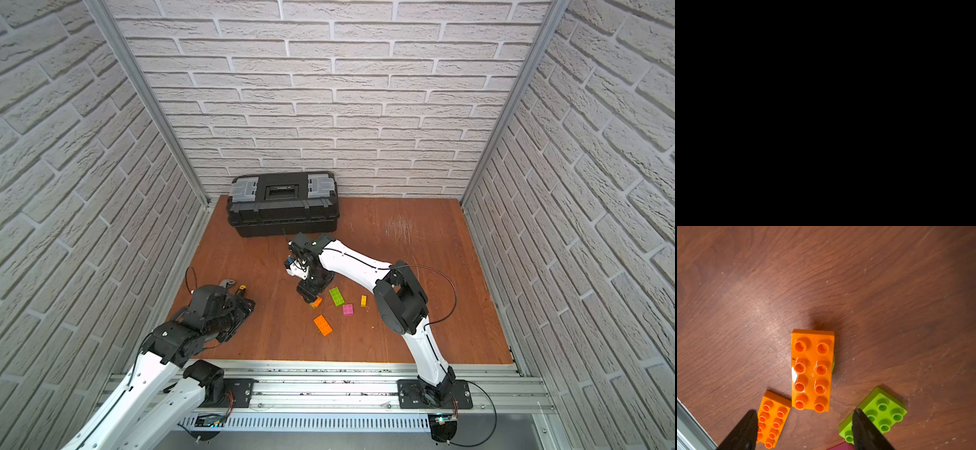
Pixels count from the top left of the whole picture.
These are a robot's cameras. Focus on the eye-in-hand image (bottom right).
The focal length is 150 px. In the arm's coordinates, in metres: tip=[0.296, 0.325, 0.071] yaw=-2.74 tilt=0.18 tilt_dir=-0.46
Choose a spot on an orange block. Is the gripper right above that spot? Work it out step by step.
Orange block: pixel (811, 370)
Where the gripper would land: (811, 389)
Gap right in the image ≈ 0.000 m
Gap up in the image ≈ 0.015 m
Image right, in the arm's axes = (cos(yaw), sin(yaw)) = (cos(-2.74), sin(-2.74)) = (-0.920, -0.391)
Image up, in the arm's axes = (-sin(yaw), cos(yaw)) = (0.391, -0.920)
Move = gap right × image right + gap up × image up = 0.000 × (-0.920, -0.391) + 0.015 × (0.391, -0.920) = (0.006, -0.014) m
New position = tip + move = (0.296, 0.325) + (0.006, -0.014) = (0.302, 0.311) m
Distance to move = √(0.006² + (-0.014)²) = 0.015 m
Lined up (within 0.02 m)? 0.015 < 0.02, so yes
